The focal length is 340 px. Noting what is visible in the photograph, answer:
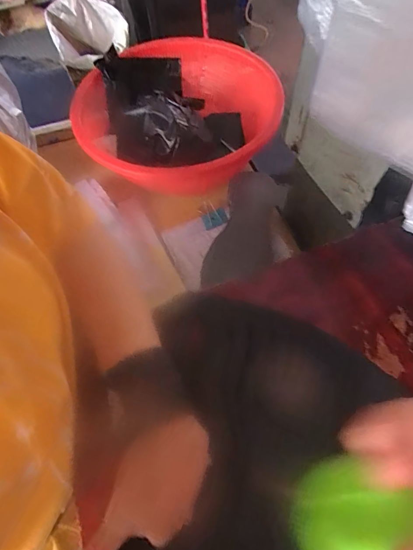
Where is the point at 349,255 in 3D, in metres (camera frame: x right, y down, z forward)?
(0.155, -0.021, 0.363)

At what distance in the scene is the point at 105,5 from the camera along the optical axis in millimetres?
1576

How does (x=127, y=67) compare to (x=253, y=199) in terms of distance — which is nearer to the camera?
(x=253, y=199)

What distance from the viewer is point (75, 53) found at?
5.396 feet

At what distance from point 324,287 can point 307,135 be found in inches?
8.71

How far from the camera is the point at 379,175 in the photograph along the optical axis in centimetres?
35.7

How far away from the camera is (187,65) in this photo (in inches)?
30.57

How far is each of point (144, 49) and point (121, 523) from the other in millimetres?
844

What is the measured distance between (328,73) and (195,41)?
1.921ft

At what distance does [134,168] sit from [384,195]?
0.387 m

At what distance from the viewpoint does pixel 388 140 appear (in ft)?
0.880

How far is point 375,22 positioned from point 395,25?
0.015m

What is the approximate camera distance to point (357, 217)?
0.421 metres

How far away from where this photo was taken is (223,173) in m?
0.571

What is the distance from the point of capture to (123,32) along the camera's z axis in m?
1.641

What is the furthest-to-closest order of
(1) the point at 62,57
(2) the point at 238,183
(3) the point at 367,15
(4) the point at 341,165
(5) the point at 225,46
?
(1) the point at 62,57 > (5) the point at 225,46 > (2) the point at 238,183 > (4) the point at 341,165 > (3) the point at 367,15

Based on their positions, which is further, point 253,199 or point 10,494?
point 253,199

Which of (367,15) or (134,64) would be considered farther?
(134,64)

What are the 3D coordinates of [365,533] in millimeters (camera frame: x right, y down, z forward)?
(47, 77, 100)

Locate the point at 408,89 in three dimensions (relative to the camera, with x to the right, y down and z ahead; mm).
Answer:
(145, -134, 242)

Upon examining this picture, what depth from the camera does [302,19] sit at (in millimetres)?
350

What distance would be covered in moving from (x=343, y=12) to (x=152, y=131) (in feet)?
1.542

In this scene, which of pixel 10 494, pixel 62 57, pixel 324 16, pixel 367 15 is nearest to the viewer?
pixel 10 494
